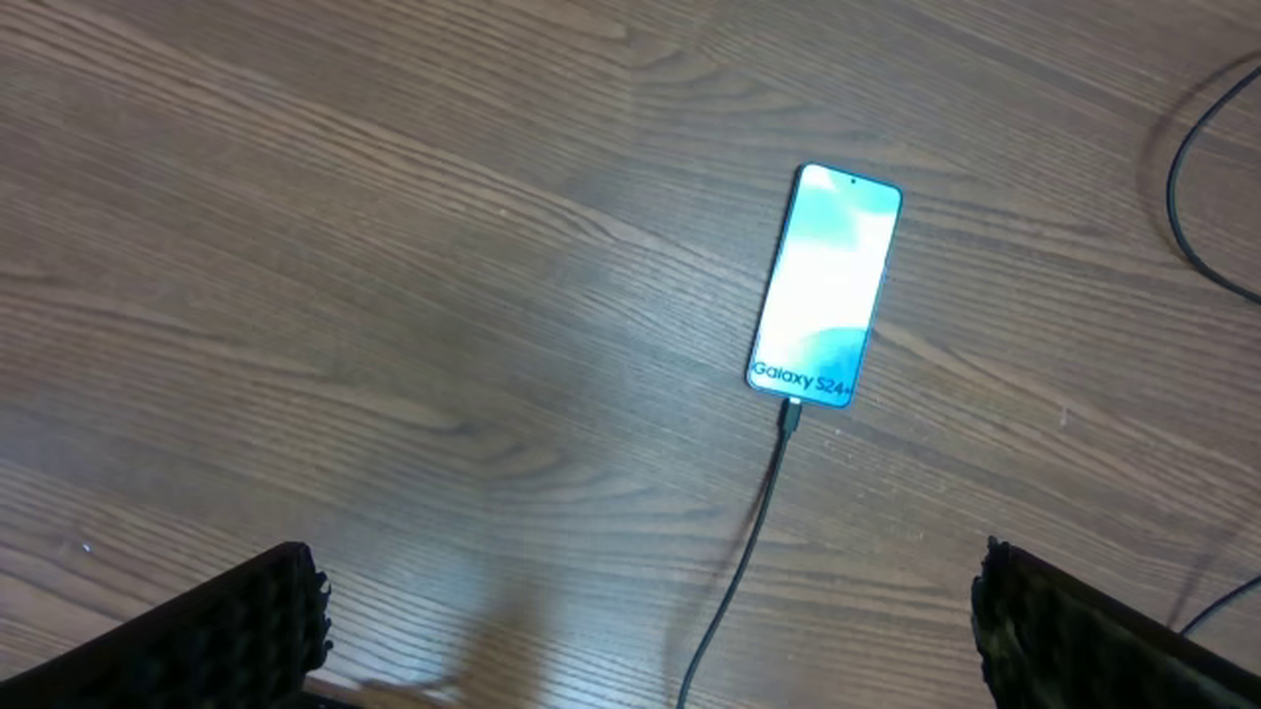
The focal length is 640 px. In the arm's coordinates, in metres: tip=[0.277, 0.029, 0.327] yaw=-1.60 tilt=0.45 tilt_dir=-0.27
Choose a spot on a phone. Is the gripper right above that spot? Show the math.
Phone: at (842, 205)
Spot straight below the gripper: (573, 397)
Gap right in the picture ≈ 0.179 m
Gap up in the picture ≈ 0.131 m
Picture right, in the arm's axes = (cos(yaw), sin(yaw)) = (cos(-1.60), sin(-1.60)) = (-0.029, -1.000)
Picture up, in the arm's axes = (-sin(yaw), cos(yaw)) = (1.000, -0.029)
Move = gap right × picture right + gap up × picture up = 0.179 × (-0.029, -1.000) + 0.131 × (1.000, -0.029) = (0.126, -0.183) m
Target = tip + move = (0.277, 0.029) + (0.126, -0.183) = (0.403, -0.154) m
Length of the move = √(0.126² + (-0.183)²) = 0.222 m
Lined up (within 0.02 m)? 0.222 ≥ 0.02, so no
